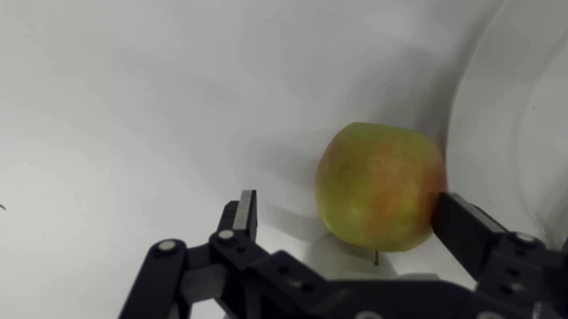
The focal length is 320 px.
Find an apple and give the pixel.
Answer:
(378, 188)

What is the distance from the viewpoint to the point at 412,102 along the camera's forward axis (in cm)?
20.0

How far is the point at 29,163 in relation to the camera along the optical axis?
241 millimetres

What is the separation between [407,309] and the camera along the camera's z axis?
0.079m

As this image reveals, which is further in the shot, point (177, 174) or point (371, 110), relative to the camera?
point (177, 174)

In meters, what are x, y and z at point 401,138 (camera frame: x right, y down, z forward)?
(0.057, -0.010, 0.158)

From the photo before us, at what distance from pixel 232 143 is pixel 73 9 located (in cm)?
13.3

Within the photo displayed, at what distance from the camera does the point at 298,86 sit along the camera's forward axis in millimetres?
205

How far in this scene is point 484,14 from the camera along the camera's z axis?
18.3 centimetres

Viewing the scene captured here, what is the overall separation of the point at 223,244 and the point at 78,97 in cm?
18.1

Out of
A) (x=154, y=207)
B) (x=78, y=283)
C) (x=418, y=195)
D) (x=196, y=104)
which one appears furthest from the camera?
(x=78, y=283)

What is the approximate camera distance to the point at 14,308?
0.911 feet

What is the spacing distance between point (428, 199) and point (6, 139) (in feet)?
0.945

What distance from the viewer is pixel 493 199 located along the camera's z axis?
0.653ft

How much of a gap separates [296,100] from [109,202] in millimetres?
159

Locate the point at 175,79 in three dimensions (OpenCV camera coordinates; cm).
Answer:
(-7.1, -5.3, 21.2)

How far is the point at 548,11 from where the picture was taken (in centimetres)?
17.4

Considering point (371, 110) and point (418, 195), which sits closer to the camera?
point (418, 195)
